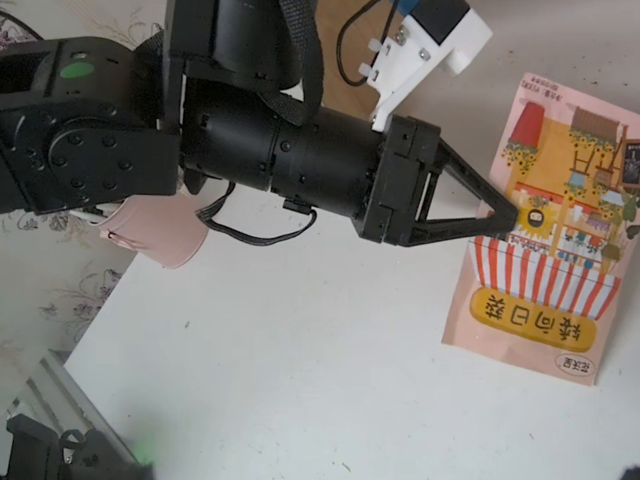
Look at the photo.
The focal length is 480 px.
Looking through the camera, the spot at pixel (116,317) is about 27.7 inches away.
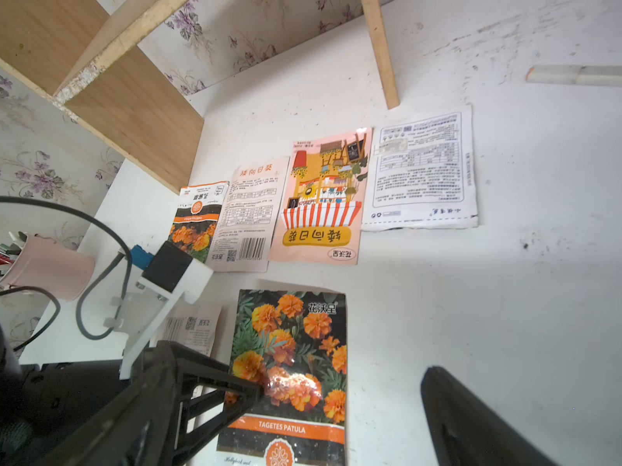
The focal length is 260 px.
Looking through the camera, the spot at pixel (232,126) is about 19.8 inches away.
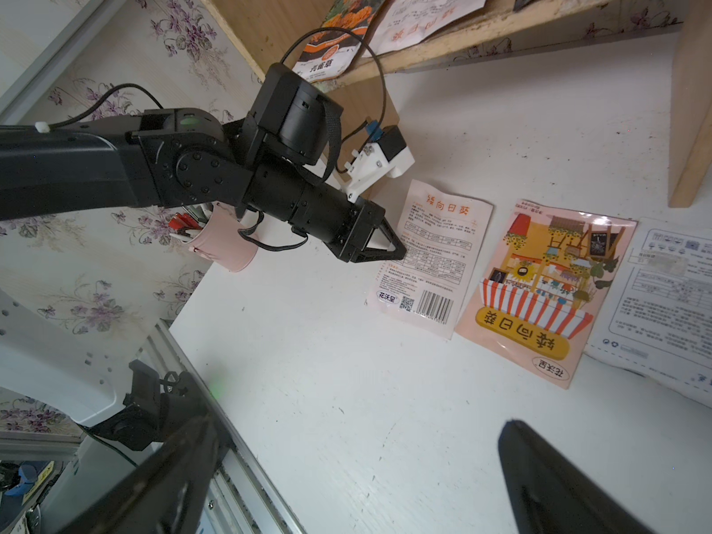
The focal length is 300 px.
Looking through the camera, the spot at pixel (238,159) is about 10.3 inches away.
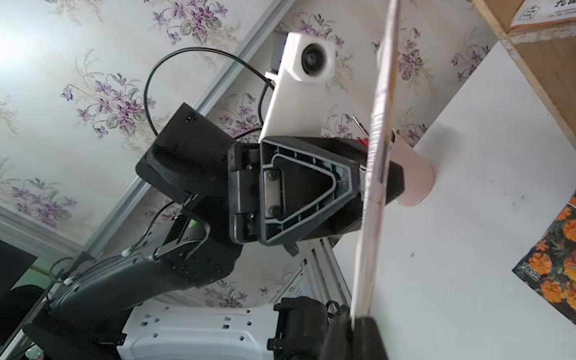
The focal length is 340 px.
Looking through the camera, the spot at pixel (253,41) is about 24.6 inches away.
